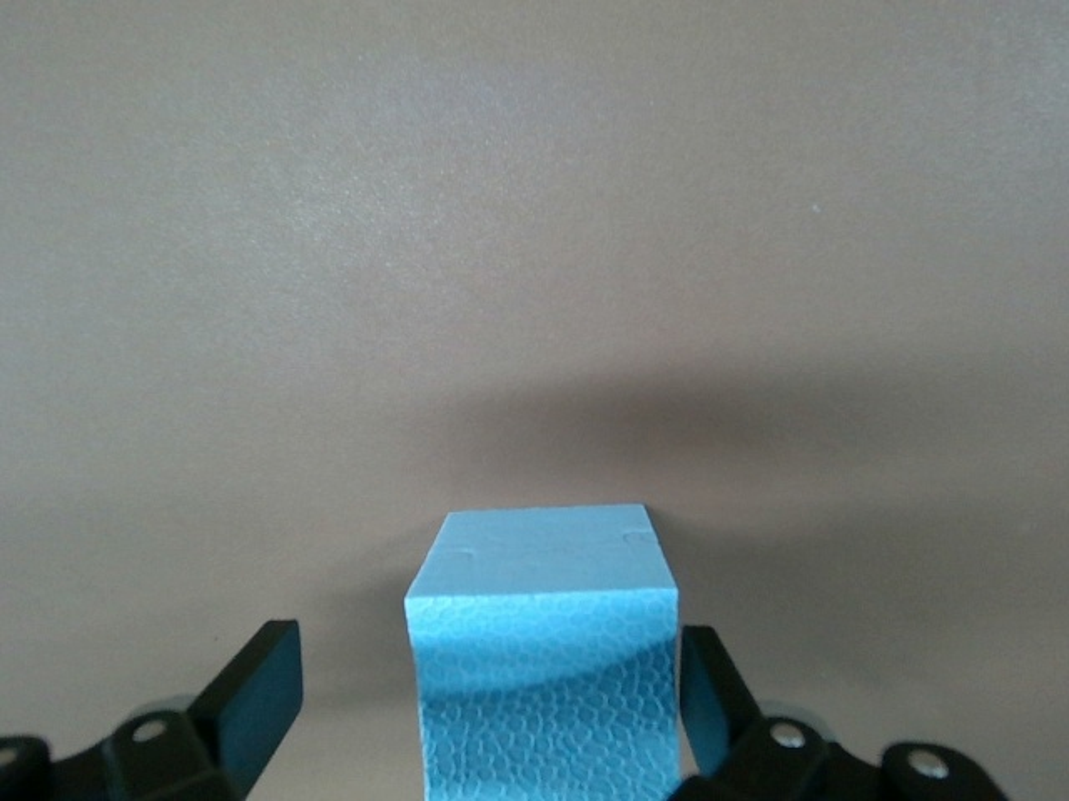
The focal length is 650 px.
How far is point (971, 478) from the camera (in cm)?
19.1
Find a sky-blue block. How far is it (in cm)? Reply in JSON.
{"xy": [543, 609], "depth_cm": 13.2}
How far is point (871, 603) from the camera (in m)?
0.197
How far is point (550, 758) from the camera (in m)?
0.136
